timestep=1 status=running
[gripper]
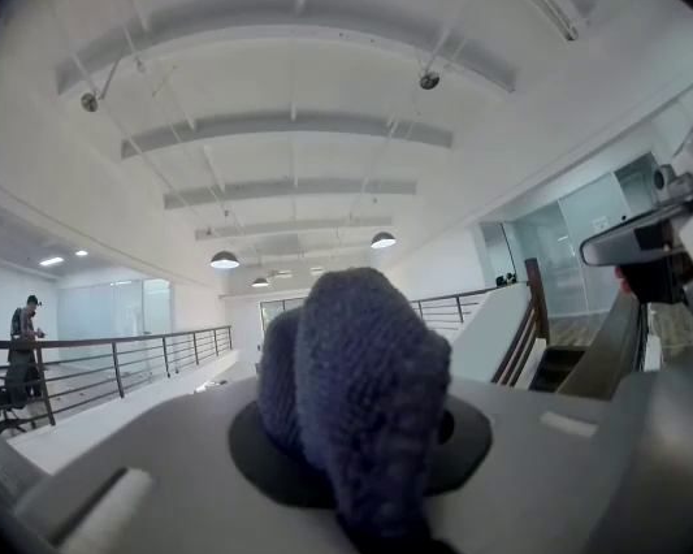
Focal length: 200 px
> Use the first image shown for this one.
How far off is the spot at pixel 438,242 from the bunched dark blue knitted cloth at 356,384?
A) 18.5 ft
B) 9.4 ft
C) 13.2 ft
C) 13.2 ft
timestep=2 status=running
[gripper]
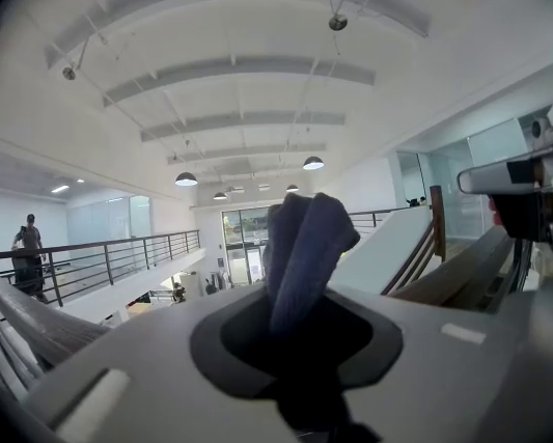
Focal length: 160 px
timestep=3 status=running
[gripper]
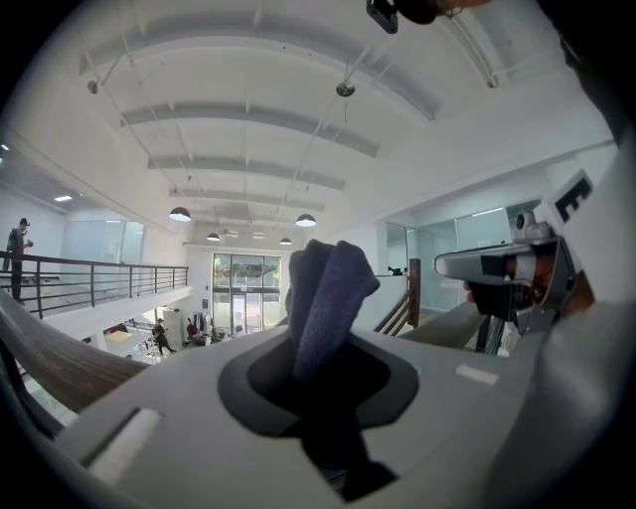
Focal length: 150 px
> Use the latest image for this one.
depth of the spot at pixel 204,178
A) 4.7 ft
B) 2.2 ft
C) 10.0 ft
C) 10.0 ft
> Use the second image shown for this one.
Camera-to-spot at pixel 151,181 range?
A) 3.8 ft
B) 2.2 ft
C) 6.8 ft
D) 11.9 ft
D) 11.9 ft
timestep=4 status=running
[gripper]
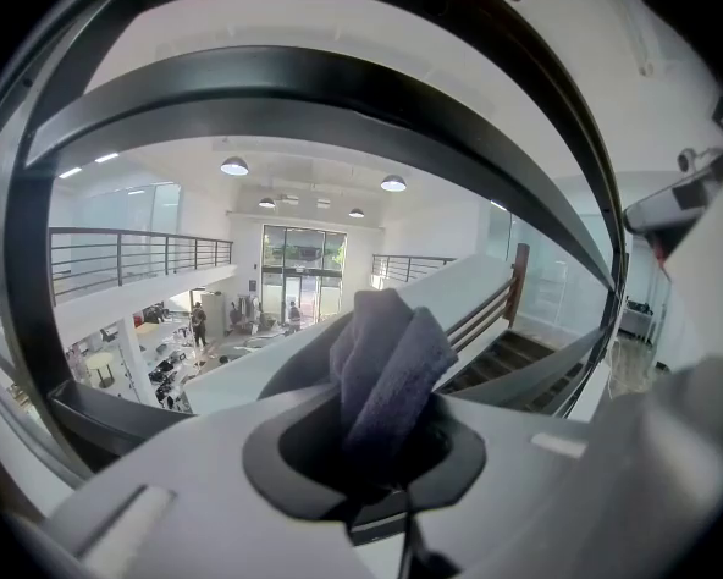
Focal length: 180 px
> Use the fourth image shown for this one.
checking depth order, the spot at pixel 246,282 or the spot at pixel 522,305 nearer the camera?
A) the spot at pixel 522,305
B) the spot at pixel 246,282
A) the spot at pixel 522,305
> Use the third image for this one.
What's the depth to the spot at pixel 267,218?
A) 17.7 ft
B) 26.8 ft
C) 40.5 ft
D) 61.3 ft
A) 17.7 ft
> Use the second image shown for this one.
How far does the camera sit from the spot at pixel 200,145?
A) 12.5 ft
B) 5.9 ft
A) 12.5 ft
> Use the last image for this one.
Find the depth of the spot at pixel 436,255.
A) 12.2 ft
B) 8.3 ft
A) 12.2 ft
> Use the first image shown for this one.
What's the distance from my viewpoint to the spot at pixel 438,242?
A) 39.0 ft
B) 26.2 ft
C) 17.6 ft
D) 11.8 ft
D) 11.8 ft
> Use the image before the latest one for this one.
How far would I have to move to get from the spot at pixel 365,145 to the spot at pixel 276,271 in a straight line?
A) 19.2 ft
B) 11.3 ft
A) 19.2 ft
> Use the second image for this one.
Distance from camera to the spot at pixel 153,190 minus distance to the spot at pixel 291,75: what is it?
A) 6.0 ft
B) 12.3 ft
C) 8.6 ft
A) 6.0 ft
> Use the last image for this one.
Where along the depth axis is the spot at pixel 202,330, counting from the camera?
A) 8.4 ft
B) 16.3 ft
B) 16.3 ft
